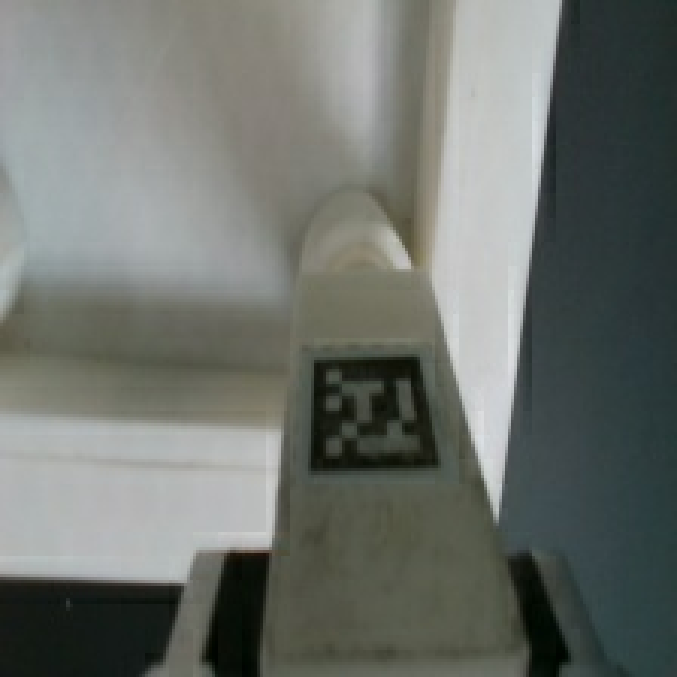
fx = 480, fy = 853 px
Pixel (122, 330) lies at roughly 15.1 centimeters from the camera.
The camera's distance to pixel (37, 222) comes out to 14.3 centimeters.
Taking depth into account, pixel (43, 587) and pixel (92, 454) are 5.8 centimeters apart.
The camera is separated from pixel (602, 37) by 15.3 centimeters.
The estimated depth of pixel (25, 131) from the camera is 13.8 centimeters.
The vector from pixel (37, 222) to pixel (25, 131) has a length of 1.5 centimeters.
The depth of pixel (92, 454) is 13.1 centimeters.
